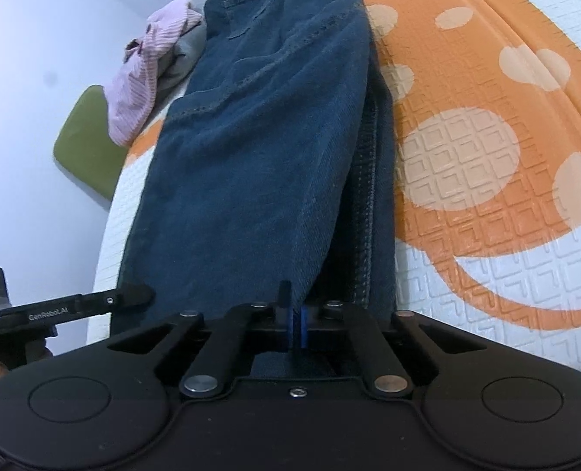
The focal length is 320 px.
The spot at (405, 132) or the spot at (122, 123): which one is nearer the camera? The spot at (405, 132).
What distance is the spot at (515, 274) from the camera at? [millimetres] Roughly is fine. 132 mm.
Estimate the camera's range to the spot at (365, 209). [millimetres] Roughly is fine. 172 mm.
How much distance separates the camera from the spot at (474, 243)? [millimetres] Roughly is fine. 150 mm.
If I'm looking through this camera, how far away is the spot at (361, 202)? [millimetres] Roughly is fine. 174 mm.
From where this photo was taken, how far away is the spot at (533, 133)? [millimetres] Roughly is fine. 144 mm.
